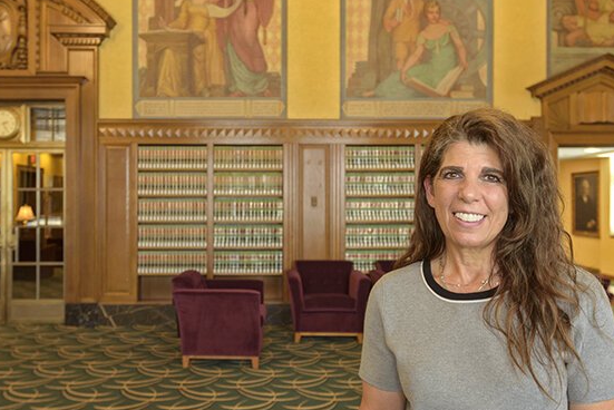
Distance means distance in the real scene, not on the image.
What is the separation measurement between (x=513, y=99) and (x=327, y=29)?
294 centimetres

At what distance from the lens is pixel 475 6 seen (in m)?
8.85

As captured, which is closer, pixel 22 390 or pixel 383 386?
pixel 383 386

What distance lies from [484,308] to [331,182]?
24.7 feet

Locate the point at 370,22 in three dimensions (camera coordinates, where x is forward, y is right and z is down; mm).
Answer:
(8882, 938, -2688)

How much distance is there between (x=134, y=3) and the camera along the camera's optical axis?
8.79 meters

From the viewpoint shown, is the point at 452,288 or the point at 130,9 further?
the point at 130,9

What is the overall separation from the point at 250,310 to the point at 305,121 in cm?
333

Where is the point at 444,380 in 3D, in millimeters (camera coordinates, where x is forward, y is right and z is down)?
(1412, 315, 402)

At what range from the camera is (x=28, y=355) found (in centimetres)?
724

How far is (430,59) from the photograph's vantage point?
888cm

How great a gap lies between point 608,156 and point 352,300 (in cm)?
894

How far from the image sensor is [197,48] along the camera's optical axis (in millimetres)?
8817

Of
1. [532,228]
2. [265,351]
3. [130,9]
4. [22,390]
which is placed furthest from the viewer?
[130,9]

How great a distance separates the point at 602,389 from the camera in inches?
53.4

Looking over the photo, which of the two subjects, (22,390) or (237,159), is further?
(237,159)

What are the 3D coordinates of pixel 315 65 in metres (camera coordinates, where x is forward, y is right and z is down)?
(8.91, 0.13, -2.06)

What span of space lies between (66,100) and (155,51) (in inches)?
56.7

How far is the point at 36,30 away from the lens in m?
8.61

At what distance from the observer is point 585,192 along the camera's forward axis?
14.8 meters

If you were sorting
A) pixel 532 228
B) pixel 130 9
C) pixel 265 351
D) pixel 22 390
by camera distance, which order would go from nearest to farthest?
pixel 532 228 → pixel 22 390 → pixel 265 351 → pixel 130 9

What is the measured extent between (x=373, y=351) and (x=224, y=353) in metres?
5.29

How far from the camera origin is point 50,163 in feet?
29.5
